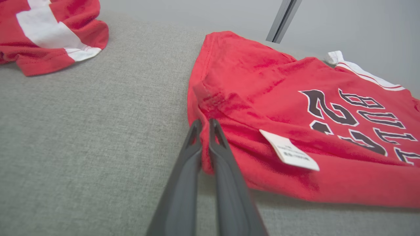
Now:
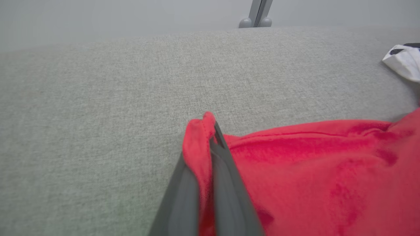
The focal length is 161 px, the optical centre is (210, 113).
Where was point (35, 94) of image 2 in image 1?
[146, 22]
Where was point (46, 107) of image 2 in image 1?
[151, 26]
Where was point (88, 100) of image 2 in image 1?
[171, 29]
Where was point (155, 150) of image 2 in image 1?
[198, 46]
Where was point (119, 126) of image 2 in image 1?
[184, 38]
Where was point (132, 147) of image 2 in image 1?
[189, 43]
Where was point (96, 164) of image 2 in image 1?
[174, 42]
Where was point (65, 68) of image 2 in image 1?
[159, 20]
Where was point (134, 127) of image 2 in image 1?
[190, 40]
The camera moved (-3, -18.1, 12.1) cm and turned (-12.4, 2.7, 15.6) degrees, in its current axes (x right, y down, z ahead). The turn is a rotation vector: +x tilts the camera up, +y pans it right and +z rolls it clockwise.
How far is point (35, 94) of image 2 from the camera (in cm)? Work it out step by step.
Match in image 1: (146, 22)
Lens distortion: too large to triangulate
Depth ≈ 14.1 cm
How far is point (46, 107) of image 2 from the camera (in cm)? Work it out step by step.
Match in image 1: (151, 26)
Lens distortion: too large to triangulate
Depth ≈ 13.2 cm
